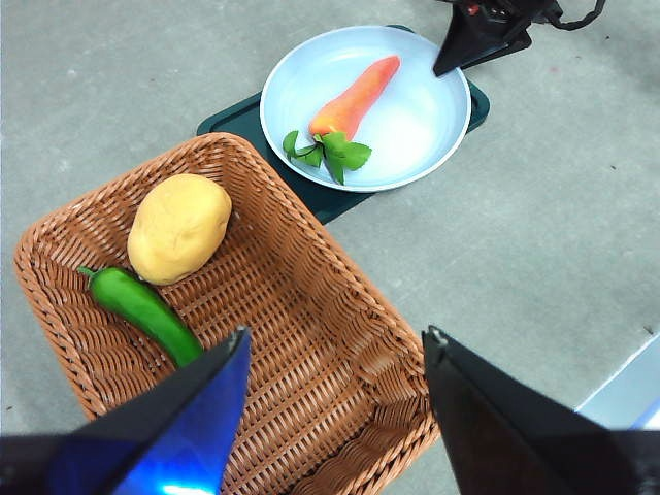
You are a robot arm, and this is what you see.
Carrying the green pepper to the plate at column 416, row 124 means a horizontal move to the right in the frame.
Relative to the carrot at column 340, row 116, the green pepper is on the left in the image.
The vertical direction in the picture that takes the plate at column 416, row 124 to the green pepper is down.
For the green pepper to get to the brown wicker basket at column 337, row 418, it must be dragged across the image to the right.
Gripper direction (vertical, image) to get away from the brown wicker basket at column 337, row 418: up.
Vertical direction in the photo, the brown wicker basket at column 337, row 418 to the carrot: up.
